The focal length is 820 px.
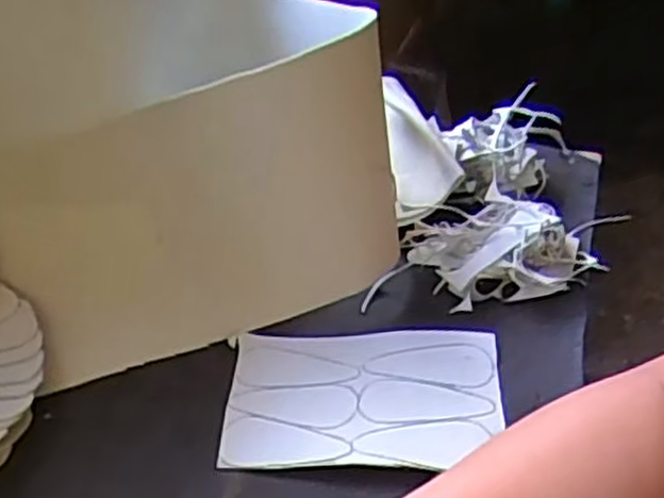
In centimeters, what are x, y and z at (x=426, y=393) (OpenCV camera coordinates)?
(5.1, 7.9, 44.8)

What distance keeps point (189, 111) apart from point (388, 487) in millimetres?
226

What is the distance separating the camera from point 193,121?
0.455m

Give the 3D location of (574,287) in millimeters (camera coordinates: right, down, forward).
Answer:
(149, 24, 500)

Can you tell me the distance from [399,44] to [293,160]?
1.363 m

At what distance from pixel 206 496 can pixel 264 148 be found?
0.188 meters

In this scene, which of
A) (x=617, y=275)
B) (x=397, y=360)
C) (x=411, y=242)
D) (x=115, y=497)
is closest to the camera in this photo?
(x=115, y=497)

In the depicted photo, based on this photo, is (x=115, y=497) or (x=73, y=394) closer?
(x=115, y=497)

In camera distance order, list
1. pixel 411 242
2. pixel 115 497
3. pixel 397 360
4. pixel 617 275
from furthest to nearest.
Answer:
pixel 617 275 > pixel 411 242 > pixel 397 360 > pixel 115 497

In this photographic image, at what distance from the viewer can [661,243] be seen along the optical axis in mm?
1200

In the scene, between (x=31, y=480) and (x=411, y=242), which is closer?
(x=31, y=480)

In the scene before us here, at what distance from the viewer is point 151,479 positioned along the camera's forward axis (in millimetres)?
430

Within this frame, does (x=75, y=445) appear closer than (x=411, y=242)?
Yes

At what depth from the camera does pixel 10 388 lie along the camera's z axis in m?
0.446

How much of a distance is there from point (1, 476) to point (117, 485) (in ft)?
0.207

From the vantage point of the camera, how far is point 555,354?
0.462 metres

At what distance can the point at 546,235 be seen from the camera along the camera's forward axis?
0.508 m

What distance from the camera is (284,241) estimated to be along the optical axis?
1.710ft

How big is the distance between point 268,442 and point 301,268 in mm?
145

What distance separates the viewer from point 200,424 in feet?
1.472

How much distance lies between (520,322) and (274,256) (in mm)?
161

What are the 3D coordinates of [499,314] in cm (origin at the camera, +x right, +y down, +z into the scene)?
(10.2, 4.0, 49.9)

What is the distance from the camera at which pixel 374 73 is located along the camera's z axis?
48.1 centimetres
